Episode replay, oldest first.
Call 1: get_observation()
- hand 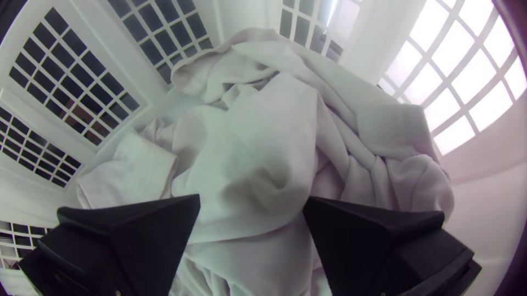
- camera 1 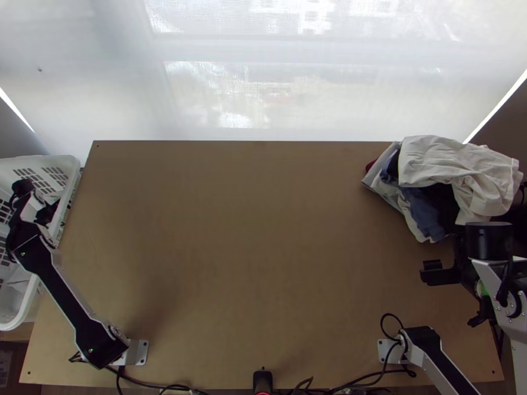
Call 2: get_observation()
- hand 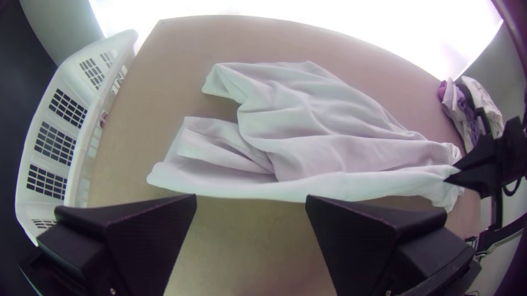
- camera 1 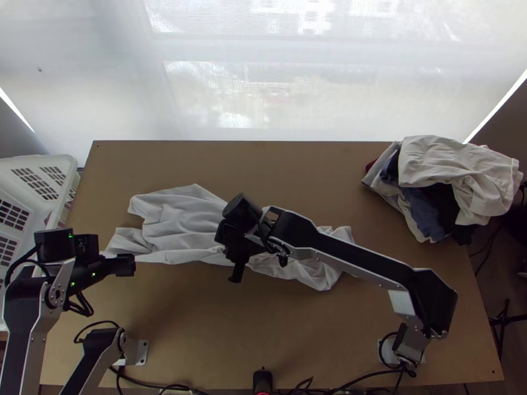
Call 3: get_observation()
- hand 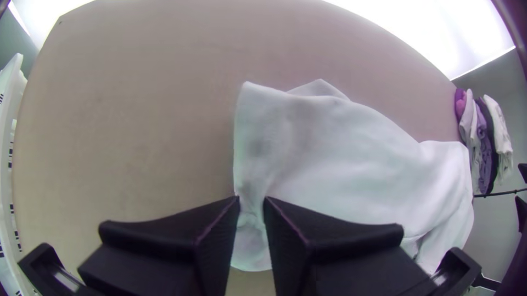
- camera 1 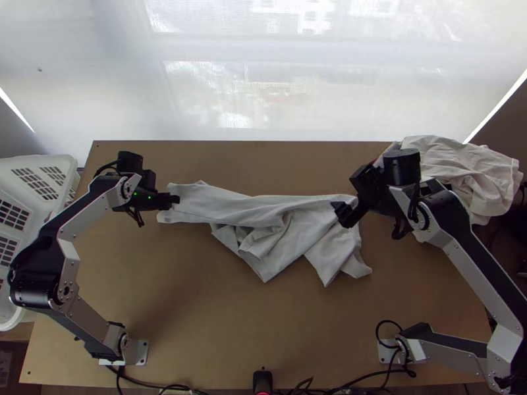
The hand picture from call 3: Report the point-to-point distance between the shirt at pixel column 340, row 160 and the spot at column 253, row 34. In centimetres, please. 15.2 cm or so.
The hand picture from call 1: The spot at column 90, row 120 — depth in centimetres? Roughly 18.5 cm from the viewpoint.
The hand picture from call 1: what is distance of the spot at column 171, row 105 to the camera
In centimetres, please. 25.5 cm or so.
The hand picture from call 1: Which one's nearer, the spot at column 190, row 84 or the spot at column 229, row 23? That would be the spot at column 229, row 23.
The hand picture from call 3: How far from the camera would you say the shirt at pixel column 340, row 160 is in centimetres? 14.8 cm or so.
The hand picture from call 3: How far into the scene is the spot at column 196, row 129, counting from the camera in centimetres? It's 14.7 cm away.
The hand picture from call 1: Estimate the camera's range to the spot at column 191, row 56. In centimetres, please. The spot at column 191, row 56 sits about 21.8 cm away.
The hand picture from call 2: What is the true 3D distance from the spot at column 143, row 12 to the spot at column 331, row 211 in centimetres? Just about 83.3 cm.
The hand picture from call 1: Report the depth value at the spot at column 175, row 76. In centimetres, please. 22.3 cm.
